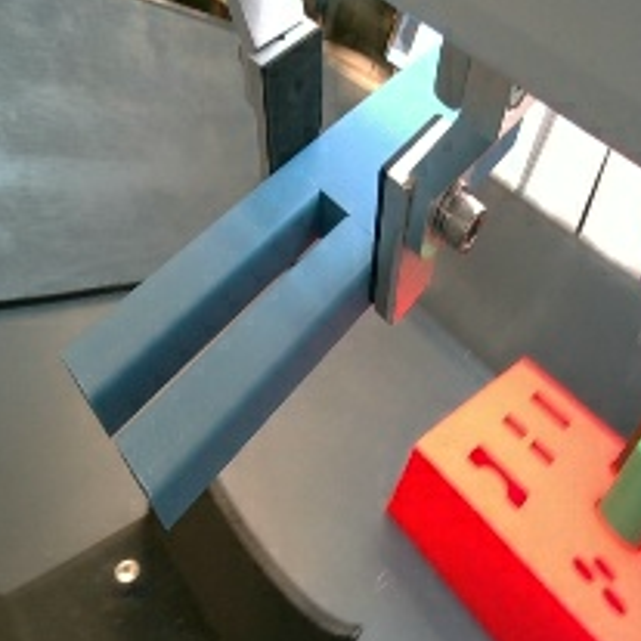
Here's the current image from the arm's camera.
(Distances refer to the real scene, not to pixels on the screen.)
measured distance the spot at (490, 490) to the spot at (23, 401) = 11.7in
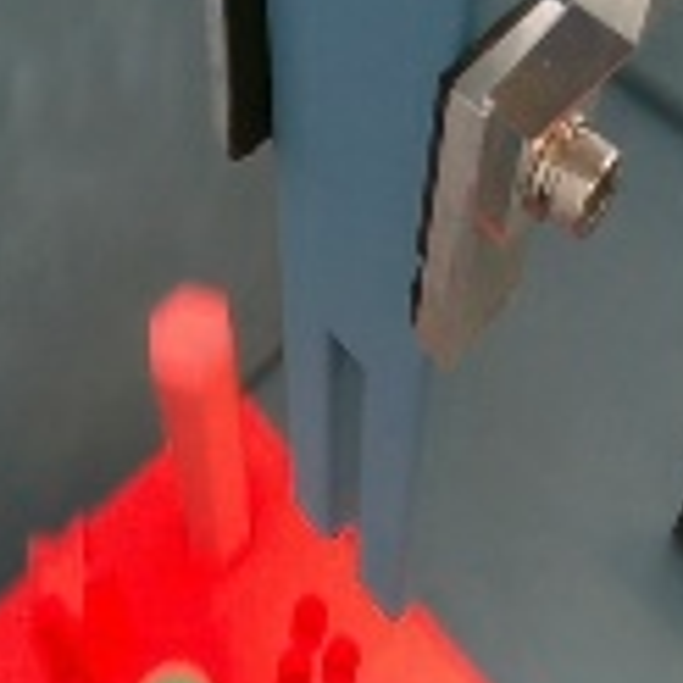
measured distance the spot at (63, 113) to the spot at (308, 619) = 9.0in
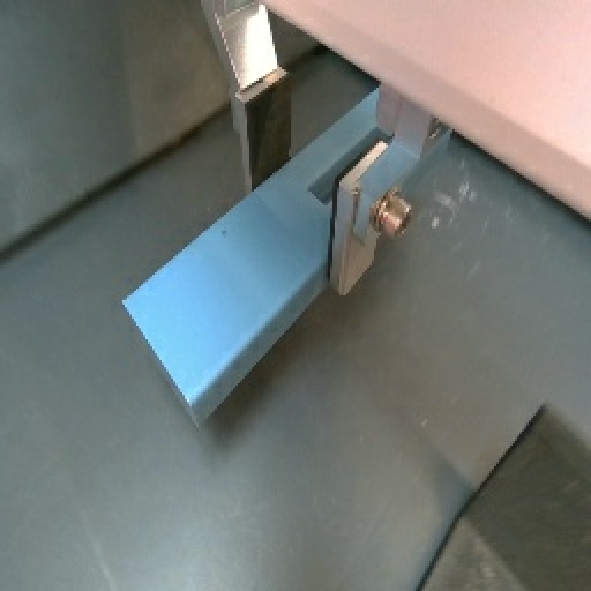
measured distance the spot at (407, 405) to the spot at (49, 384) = 6.1in
